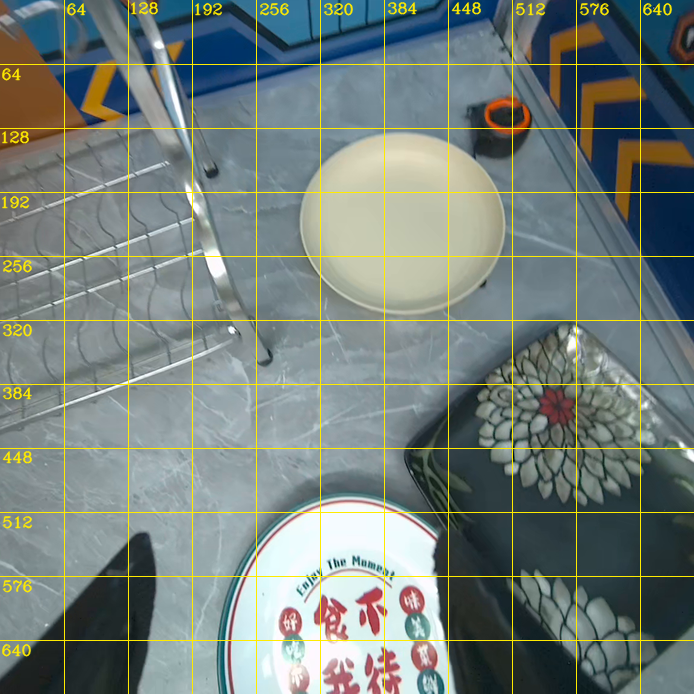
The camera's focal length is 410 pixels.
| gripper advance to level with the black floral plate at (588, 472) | 17.2 cm |
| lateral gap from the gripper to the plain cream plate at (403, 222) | 11.7 cm right |
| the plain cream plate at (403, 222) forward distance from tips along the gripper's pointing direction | 35.8 cm |
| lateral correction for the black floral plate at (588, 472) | right |
